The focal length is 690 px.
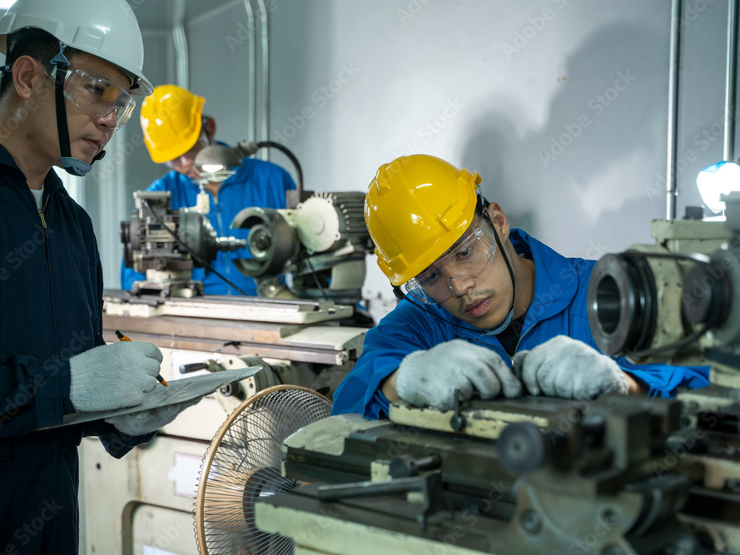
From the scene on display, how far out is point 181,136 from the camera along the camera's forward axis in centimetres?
332

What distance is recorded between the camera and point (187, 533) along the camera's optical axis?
2.14 metres

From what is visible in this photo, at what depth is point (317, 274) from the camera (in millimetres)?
2692

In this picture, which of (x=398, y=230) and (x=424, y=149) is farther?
(x=424, y=149)

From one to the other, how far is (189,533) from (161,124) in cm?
197

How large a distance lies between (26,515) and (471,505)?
0.94 metres

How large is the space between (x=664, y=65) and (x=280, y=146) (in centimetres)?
159

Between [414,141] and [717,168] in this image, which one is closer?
[717,168]

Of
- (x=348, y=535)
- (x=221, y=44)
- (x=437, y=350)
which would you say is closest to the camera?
(x=348, y=535)

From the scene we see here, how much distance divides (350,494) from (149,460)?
63.1 inches

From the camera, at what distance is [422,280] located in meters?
1.49

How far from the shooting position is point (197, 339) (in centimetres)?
231

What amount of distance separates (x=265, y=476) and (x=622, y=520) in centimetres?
90

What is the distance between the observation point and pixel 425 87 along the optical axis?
11.0ft

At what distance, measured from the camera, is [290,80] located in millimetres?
4231

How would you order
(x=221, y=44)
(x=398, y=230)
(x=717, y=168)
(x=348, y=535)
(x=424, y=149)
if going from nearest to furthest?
(x=348, y=535), (x=398, y=230), (x=717, y=168), (x=424, y=149), (x=221, y=44)

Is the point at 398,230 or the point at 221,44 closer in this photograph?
the point at 398,230

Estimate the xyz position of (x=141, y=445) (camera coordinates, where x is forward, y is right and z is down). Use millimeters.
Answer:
(2186, -730, 538)

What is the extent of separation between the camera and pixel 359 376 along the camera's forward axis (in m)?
1.37

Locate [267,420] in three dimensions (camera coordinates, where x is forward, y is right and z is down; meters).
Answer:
(1.44, -0.21, 0.30)

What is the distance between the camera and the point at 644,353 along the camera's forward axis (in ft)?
2.72

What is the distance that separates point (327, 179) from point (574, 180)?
67.0 inches

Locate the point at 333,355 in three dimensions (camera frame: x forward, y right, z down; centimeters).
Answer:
(204, -11, 23)
